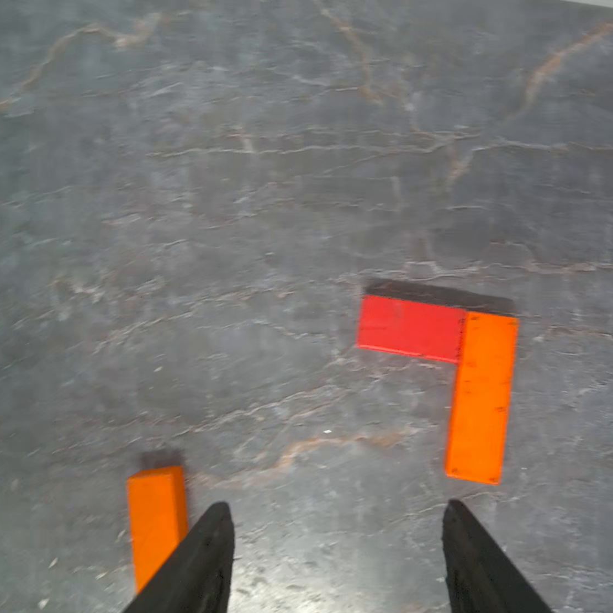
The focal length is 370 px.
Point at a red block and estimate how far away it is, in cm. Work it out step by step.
Location: (401, 327)
Edges: (359, 321), (461, 336)
Apparent size = sqrt((461 - 359)^2 + (336 - 321)^2) = 103 px
Actual size: about 6.1 cm
Depth = focal length * actual size / apparent size = 370 * 6.1 / 103 = 21.9 cm
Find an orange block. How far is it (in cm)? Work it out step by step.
Location: (489, 332)
Edges: (454, 394), (510, 401)
Apparent size = sqrt((510 - 454)^2 + (401 - 394)^2) = 56 px
Actual size: about 3.2 cm
Depth = focal length * actual size / apparent size = 370 * 3.2 / 56 = 21.1 cm
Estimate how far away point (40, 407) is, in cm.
25.0
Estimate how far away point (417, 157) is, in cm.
24.5
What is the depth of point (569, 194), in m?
0.236
